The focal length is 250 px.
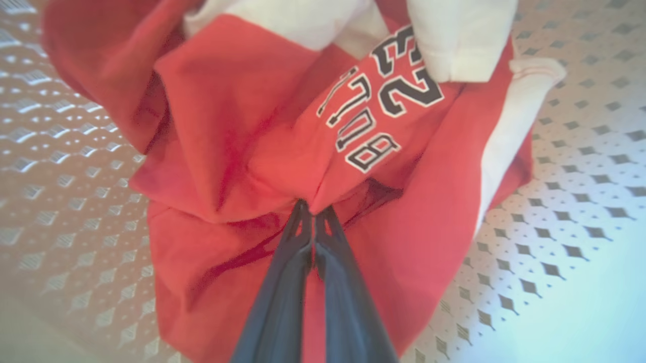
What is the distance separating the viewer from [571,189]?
0.419ft

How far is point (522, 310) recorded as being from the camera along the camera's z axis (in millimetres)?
115

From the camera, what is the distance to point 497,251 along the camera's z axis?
13.9 cm

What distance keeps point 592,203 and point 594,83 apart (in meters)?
0.059

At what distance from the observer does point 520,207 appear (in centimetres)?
14.5

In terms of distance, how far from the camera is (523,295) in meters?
0.118

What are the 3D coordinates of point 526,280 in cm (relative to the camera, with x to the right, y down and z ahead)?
(10.4, 5.4, 12.1)

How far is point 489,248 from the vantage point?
0.143 meters

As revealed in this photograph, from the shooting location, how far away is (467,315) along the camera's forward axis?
0.129 metres

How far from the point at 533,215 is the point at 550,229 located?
1.2 cm

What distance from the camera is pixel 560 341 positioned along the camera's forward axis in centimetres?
9.8

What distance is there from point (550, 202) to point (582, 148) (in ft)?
0.108

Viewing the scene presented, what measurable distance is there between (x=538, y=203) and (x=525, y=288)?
5.0 cm

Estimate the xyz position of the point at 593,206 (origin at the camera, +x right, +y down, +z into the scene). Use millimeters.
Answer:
(135, 17, 116)

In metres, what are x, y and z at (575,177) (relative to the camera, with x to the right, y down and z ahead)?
(0.137, 0.002, 0.127)

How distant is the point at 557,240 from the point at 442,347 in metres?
0.081

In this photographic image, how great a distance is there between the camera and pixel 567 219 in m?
0.123
